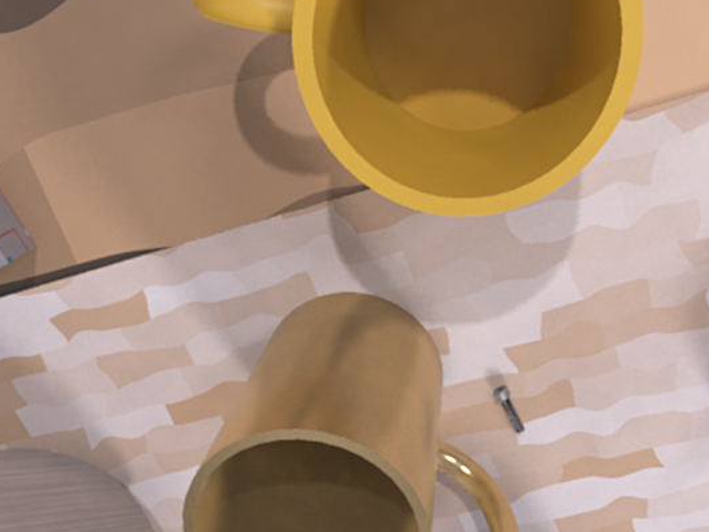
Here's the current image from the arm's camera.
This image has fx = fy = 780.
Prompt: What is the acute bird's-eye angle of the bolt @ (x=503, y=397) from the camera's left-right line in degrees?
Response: 62°.

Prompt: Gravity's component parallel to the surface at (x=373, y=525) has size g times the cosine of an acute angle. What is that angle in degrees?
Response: 0°.

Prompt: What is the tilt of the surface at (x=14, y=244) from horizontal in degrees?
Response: 90°.

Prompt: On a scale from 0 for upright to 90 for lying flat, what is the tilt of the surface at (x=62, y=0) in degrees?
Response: 90°.

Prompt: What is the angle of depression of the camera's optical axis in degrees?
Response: 68°.

